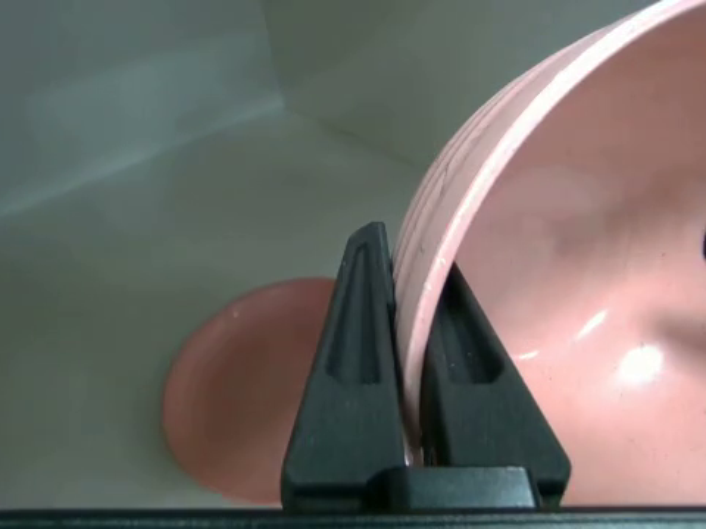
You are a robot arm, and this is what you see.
The bowl at pixel (628, 294) vs point (211, 476), which is nearer the lens?
1: point (211, 476)
2: the bowl at pixel (628, 294)
Answer: 2
Tell me: point (136, 241) or point (97, 490), which is nearer the camera?
1: point (136, 241)
2: point (97, 490)
Answer: 2
Need depth of point (671, 488) from the camera.
1: 598 millimeters
2: 234 millimeters
3: 374 millimeters
4: 147 millimeters
Answer: 4
